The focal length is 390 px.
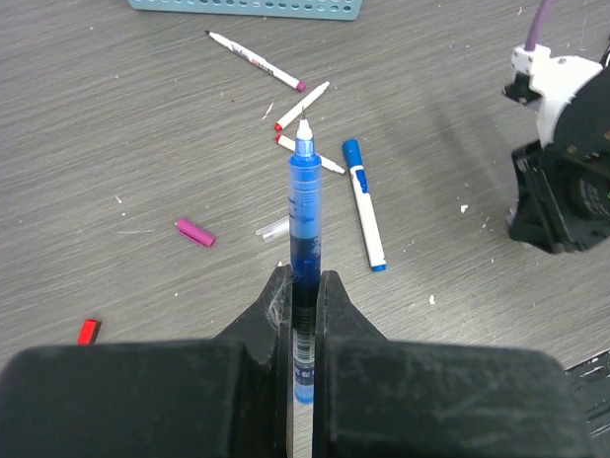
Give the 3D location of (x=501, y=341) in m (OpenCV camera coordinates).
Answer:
(0.201, 0.114, 0.391)

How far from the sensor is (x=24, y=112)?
0.422m

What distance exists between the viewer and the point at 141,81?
435 mm

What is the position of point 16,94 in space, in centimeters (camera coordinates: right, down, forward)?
(-32.1, -15.0, 42.6)

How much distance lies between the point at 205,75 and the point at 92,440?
46.2cm

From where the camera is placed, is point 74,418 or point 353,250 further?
point 353,250

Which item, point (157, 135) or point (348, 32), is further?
point (348, 32)

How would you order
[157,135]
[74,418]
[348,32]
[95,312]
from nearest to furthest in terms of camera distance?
1. [74,418]
2. [95,312]
3. [157,135]
4. [348,32]

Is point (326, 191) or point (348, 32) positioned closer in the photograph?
point (326, 191)

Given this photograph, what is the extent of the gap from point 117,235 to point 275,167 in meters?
0.179

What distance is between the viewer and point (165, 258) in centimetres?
39.4

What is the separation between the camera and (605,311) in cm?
40.1

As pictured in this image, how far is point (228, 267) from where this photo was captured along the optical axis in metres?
0.395

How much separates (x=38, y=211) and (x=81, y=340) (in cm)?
14.4

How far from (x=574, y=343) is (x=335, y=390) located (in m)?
0.456

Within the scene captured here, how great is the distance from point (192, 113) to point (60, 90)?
0.151m

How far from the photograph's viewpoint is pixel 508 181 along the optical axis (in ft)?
1.404

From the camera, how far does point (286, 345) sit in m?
0.080

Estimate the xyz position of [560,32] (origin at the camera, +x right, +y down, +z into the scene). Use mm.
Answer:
(316, -244, 473)

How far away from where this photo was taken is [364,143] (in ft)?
1.411

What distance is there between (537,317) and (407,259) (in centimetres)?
14.8

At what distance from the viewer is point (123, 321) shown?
38.0 cm

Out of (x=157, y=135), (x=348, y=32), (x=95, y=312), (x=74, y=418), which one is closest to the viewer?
(x=74, y=418)
